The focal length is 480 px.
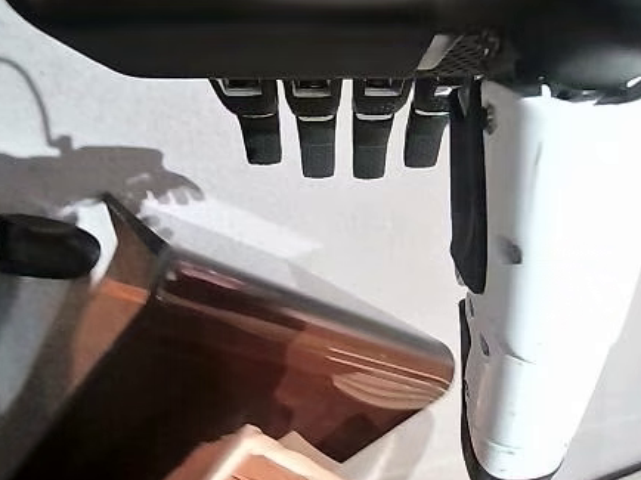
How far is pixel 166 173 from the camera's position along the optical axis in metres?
0.633

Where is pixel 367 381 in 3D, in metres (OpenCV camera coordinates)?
(0.038, 0.112, 0.388)

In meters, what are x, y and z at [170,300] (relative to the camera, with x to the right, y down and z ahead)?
(-0.084, 0.033, 0.276)

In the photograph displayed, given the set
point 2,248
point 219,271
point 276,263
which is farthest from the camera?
point 276,263

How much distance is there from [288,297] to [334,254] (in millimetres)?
463

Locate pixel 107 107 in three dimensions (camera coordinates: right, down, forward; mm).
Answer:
(-260, -163, 587)

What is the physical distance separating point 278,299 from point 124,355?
0.097 m

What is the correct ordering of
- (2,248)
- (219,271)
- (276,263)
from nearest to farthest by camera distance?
(219,271) < (2,248) < (276,263)

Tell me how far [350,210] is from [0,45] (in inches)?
20.17

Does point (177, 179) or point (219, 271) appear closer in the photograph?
point (219, 271)

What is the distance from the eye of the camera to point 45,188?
0.556 metres

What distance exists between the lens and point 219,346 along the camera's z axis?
0.311m

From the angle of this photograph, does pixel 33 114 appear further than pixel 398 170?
No

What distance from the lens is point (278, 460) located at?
26.3 cm

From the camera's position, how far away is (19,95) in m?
0.536

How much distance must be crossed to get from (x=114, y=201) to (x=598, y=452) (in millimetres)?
1383

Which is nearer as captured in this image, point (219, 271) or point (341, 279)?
point (219, 271)

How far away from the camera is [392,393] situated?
0.410 m

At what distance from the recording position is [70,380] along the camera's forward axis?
602mm

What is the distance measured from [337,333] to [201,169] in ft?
1.276

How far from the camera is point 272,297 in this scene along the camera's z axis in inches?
12.49

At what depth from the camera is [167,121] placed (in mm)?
629

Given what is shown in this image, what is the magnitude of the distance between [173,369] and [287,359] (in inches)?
2.93
